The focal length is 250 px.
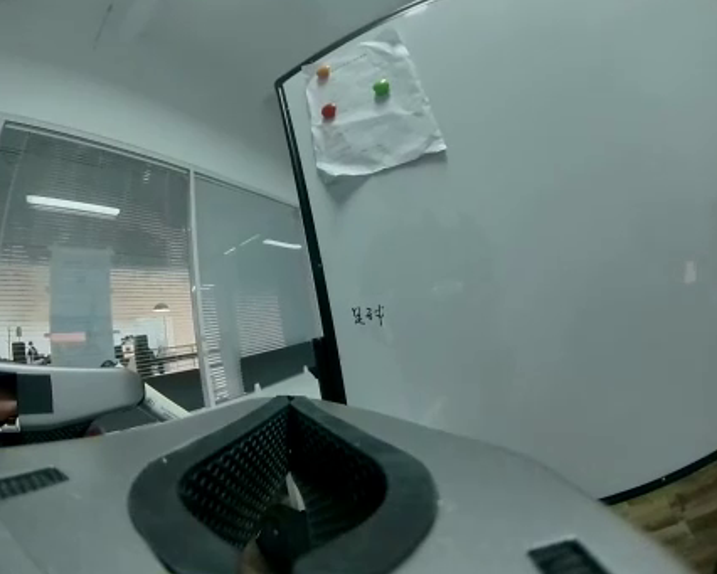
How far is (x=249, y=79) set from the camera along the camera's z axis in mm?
1964

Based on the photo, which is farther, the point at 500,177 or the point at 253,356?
the point at 253,356

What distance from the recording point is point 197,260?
1334 millimetres

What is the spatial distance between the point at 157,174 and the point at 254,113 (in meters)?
1.437

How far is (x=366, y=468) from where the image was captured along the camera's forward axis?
0.067 meters

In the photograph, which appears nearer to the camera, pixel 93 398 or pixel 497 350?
pixel 93 398

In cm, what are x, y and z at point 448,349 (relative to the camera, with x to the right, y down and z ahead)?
(11.9, 8.0, 33.3)

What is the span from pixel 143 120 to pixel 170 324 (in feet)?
4.540

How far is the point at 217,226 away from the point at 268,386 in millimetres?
1187

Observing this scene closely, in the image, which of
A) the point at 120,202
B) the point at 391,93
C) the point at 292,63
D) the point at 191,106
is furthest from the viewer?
the point at 292,63

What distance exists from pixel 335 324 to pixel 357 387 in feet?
0.336

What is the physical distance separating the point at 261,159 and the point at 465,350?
7.785ft

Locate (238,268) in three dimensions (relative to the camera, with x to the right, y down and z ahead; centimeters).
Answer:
(-83.0, -13.0, 161.9)

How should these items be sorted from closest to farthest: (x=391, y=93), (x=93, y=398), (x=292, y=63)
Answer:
(x=93, y=398) < (x=391, y=93) < (x=292, y=63)

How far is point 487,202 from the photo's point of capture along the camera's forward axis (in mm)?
320

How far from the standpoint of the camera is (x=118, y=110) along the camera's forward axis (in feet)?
3.045

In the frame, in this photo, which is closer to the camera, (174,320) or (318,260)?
(318,260)

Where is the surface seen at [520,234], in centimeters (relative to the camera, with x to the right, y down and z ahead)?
(20.6, -6.3, 30.6)

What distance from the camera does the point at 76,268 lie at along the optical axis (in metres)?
0.727

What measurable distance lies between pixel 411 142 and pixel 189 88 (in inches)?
89.12

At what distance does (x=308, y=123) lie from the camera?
41.4 centimetres

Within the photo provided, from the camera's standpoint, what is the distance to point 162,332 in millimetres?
1069

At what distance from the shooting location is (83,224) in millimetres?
769
